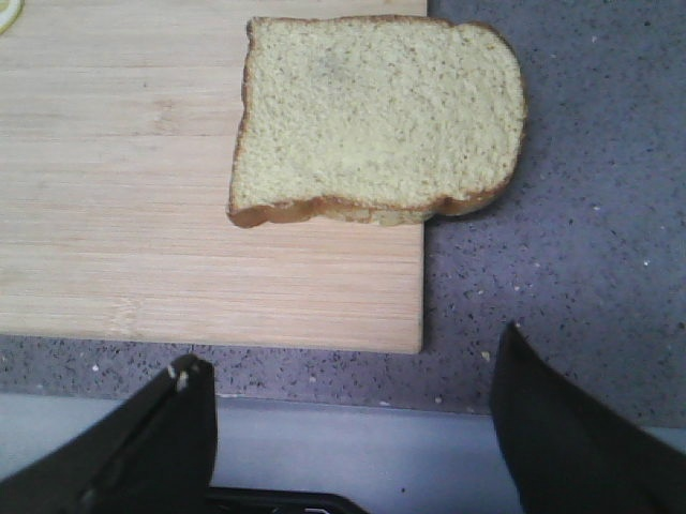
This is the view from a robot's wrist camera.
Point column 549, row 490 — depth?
It's about 0.089 metres away.
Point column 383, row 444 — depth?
It's about 0.243 metres away.
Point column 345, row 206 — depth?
It's about 0.248 metres away.
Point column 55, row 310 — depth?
It's about 0.265 metres away.
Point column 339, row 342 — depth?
It's about 0.244 metres away.
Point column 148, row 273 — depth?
It's about 0.265 metres away.
